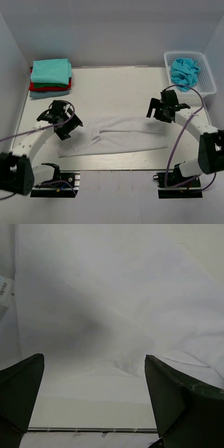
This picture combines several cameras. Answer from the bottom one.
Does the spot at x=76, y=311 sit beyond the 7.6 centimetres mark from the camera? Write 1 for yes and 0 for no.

1

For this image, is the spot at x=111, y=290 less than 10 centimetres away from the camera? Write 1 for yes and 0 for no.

0

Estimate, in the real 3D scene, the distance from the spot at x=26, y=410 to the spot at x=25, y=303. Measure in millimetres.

It's about 94 millimetres.

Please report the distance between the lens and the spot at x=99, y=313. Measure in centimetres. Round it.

20 centimetres from the camera.

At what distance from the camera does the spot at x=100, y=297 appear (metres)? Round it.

The depth is 0.19 metres.

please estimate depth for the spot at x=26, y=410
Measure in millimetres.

Somewhere near 113 millimetres.

